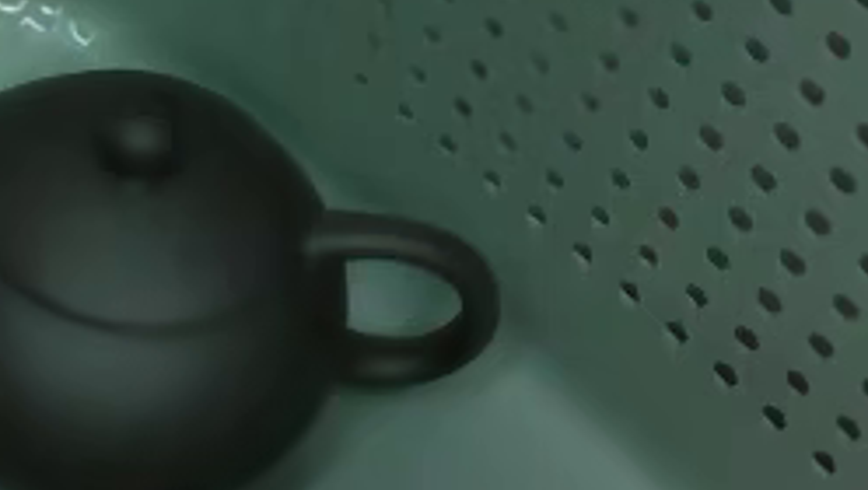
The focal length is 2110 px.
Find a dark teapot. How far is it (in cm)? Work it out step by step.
Pixel: (103, 292)
Endpoints: (88, 74), (248, 478)
Apparent size = √((248 − 88)² + (478 − 74)²) = 435 px
Actual size ≈ 7.4 cm
Distance from the camera = focal length × actual size ÷ apparent size = 2110 × 7.4 ÷ 435 = 35.9 cm
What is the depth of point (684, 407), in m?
0.361
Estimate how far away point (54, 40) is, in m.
0.431
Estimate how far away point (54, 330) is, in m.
0.339
